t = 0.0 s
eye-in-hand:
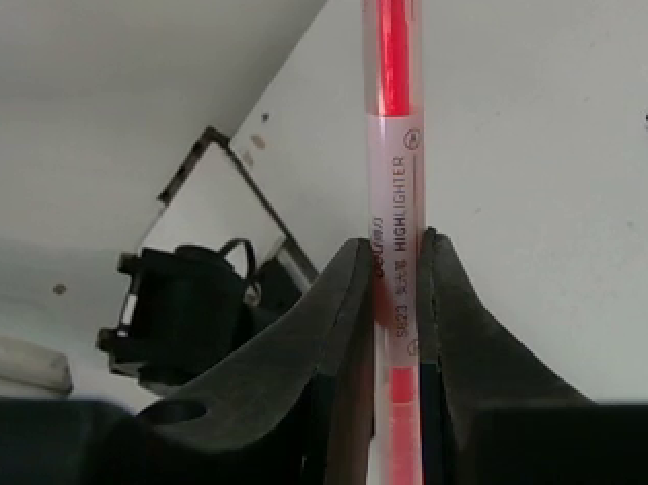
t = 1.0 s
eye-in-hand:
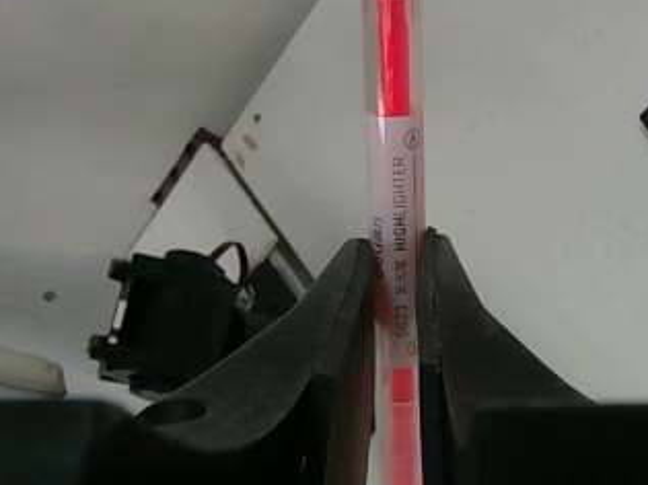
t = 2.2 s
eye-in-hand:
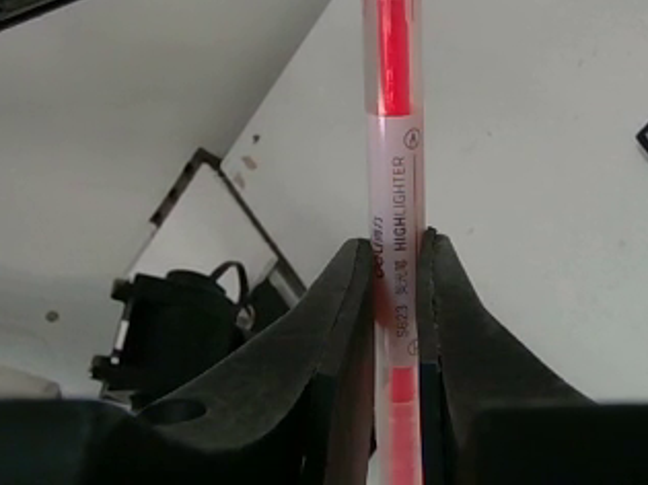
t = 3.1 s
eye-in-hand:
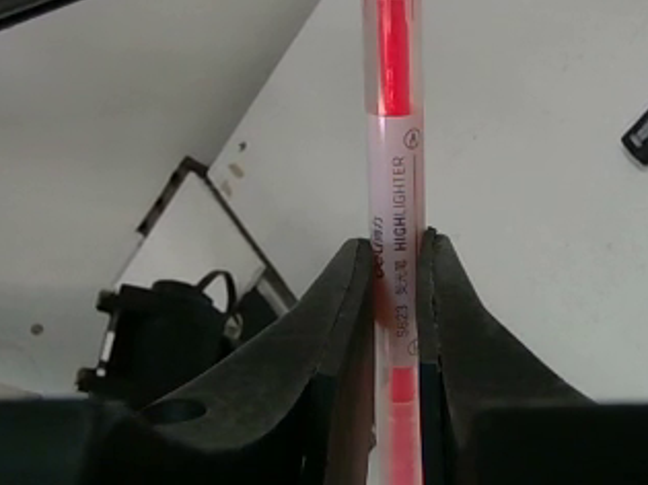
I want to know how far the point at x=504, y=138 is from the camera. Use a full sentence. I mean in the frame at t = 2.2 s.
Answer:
From the lens, the point at x=504, y=138 is about 0.526 m away.
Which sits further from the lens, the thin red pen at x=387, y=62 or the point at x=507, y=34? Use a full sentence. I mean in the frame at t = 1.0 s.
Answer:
Between the thin red pen at x=387, y=62 and the point at x=507, y=34, the one that lies farther from the camera is the point at x=507, y=34.
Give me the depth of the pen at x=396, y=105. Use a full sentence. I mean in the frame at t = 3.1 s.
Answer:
The range from the camera to the pen at x=396, y=105 is 0.123 m.
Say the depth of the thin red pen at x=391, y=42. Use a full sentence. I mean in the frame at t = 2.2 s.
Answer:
From where the picture was taken, the thin red pen at x=391, y=42 is about 0.118 m away.
